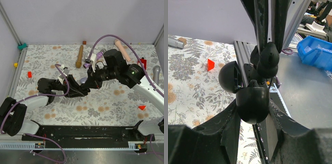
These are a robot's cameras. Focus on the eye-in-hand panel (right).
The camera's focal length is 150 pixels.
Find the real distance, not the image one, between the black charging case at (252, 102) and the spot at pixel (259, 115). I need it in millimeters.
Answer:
Somewhere around 11 mm.
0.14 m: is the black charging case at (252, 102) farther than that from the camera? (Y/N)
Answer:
N.
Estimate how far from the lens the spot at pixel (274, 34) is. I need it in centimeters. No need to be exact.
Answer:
The spot at pixel (274, 34) sits about 10 cm away.
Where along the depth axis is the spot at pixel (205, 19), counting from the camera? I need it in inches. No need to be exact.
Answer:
It's roughly 27 in from the lens.
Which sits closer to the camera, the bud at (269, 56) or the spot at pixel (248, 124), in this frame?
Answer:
Looks like the bud at (269, 56).
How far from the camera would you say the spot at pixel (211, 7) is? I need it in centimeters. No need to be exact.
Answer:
Looks like 66 cm.
